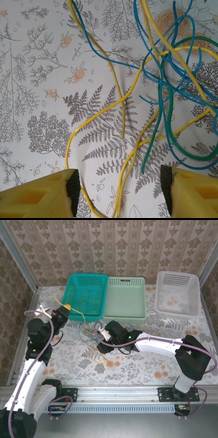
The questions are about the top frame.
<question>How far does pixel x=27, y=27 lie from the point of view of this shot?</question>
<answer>Around 11.1 inches</answer>
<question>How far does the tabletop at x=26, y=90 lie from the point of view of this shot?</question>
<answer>Around 9.9 inches</answer>
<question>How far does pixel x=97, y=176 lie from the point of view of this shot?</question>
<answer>Around 7.6 inches</answer>
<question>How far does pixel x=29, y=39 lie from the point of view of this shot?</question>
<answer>Around 10.8 inches</answer>
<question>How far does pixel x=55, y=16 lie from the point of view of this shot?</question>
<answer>Around 10.6 inches</answer>
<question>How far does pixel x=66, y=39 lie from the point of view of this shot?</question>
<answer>Around 9.9 inches</answer>
